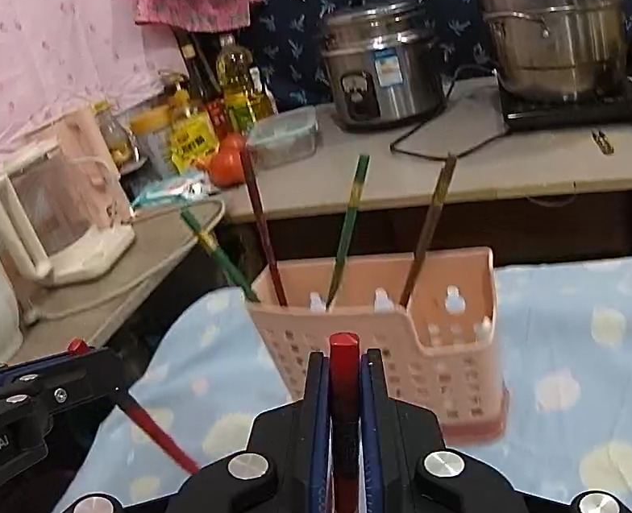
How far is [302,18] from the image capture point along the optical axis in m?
1.237

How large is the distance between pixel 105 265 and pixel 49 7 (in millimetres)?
653

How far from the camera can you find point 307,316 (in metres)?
0.354

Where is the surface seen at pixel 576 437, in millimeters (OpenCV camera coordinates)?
(204, 145, 338)

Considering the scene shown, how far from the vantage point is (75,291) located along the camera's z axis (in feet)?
2.370

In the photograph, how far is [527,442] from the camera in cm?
35.3

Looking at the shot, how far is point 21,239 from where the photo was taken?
0.673 metres

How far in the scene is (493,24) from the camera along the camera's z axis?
78.2cm

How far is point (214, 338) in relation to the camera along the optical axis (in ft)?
1.947

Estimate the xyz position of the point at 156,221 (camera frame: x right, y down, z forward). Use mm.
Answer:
(-291, -63, 879)

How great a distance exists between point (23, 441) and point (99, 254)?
0.691 metres

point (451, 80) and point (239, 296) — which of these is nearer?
point (239, 296)

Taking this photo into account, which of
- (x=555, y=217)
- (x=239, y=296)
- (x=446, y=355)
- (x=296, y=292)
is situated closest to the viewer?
(x=446, y=355)

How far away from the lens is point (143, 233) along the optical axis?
846mm

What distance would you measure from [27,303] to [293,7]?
0.997 m

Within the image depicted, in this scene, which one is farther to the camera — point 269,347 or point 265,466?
point 269,347

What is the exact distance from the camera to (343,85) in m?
0.995

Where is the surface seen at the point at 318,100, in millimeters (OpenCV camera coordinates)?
(5, -453, 1404)

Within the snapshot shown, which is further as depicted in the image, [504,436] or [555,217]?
[555,217]

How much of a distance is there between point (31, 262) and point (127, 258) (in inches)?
6.30

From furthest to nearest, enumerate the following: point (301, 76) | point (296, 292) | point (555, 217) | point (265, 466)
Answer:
point (301, 76) → point (555, 217) → point (296, 292) → point (265, 466)

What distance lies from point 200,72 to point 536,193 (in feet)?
2.888

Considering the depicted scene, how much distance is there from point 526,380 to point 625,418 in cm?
10.0
